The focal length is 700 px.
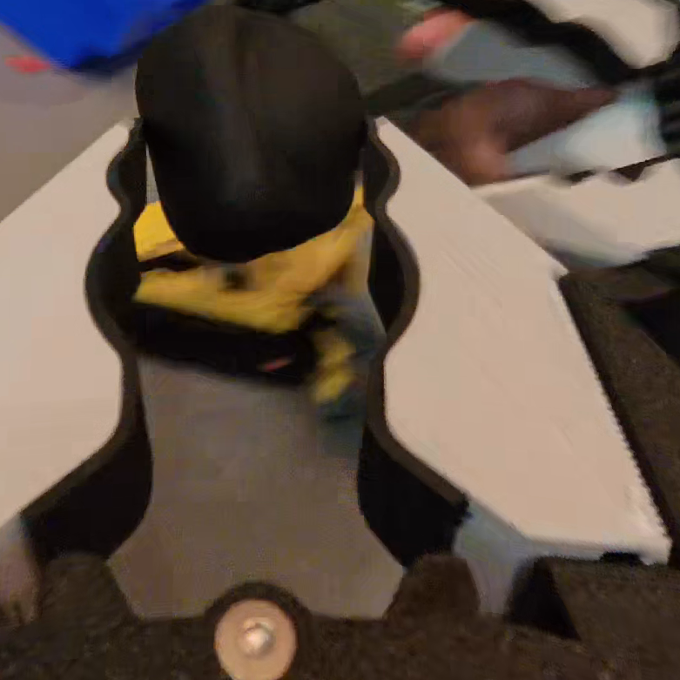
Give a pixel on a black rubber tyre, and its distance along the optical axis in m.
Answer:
[249, 138], 0.127 m

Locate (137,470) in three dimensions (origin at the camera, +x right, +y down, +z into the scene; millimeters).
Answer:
(-22, 13, 78)

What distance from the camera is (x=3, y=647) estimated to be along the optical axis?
55 mm

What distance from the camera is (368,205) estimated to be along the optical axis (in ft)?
0.420

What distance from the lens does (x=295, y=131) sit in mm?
130

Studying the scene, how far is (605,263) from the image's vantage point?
19.8cm

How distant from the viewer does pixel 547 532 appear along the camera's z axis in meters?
0.071

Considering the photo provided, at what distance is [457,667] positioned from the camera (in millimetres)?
58

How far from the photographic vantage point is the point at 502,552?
0.071 m

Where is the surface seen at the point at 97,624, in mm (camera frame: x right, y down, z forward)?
(-19, 21, 57)

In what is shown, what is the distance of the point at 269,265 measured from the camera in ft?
0.934
